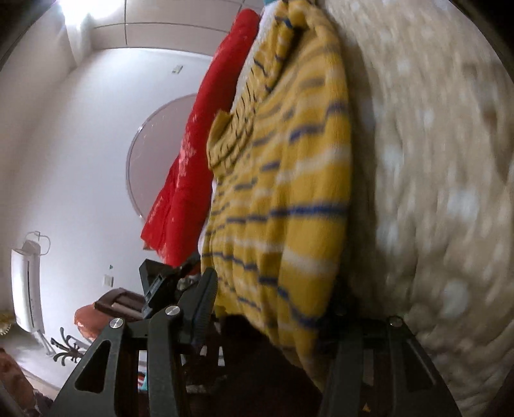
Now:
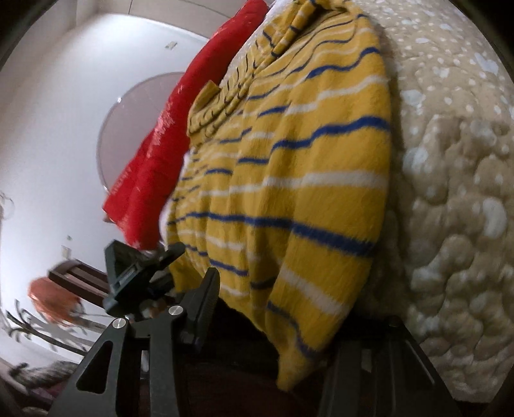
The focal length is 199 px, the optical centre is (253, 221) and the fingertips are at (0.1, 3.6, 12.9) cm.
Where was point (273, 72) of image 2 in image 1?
[270, 110]
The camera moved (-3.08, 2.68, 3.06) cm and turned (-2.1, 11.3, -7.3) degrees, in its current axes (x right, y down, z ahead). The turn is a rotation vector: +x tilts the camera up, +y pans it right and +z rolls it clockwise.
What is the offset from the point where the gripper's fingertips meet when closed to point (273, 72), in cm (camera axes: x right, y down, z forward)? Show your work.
Same point in image 1: (270, 110)
Lens distortion: too large to triangulate
Depth by eye: about 15.4 cm
Right of the camera: about 2.0 cm
Down from the camera: about -14.5 cm
Offset = (right, down, depth) - fingertips = (2.0, -14.5, 15.4) - (0.1, 3.6, 12.9) = (1.9, -18.1, 2.5) cm
Between the fingers? no
